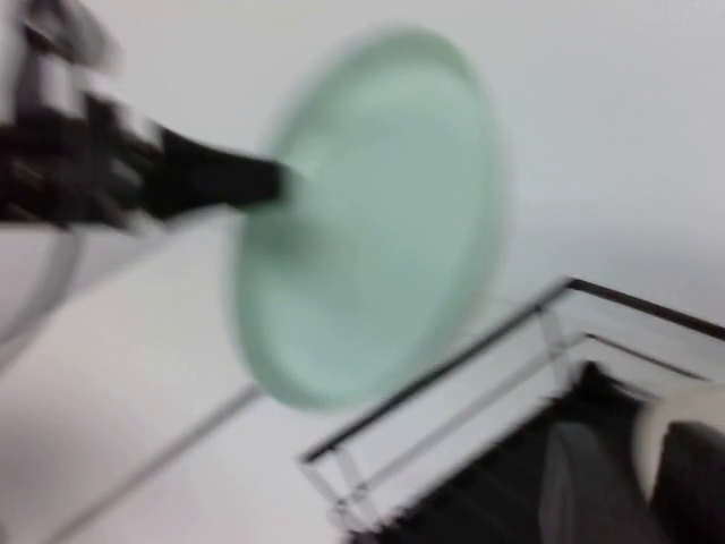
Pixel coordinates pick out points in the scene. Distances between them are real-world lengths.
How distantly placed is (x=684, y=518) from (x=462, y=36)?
2.069 ft

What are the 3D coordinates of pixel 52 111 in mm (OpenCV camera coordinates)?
(-140, -79, 321)

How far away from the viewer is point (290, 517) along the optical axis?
570 mm

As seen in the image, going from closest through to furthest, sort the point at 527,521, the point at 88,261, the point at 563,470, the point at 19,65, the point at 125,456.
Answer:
the point at 563,470
the point at 19,65
the point at 527,521
the point at 125,456
the point at 88,261

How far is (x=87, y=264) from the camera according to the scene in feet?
3.157

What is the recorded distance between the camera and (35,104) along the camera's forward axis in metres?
0.320

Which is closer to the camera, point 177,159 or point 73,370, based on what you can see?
point 177,159

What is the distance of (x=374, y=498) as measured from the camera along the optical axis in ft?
1.840

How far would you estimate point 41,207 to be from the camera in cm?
33.8

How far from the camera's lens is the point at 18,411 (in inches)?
31.58

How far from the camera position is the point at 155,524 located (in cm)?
60.6

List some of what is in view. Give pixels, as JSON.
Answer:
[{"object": "plate", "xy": [374, 215]}, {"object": "rack", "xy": [453, 391]}]

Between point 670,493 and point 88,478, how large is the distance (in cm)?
66.3

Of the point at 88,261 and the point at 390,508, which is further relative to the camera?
the point at 88,261

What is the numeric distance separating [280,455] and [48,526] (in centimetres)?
22.7

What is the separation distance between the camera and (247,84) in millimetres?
836

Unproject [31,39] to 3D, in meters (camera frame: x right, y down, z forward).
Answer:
(-0.152, -0.114, 0.325)

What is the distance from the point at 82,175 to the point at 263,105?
52.9 cm
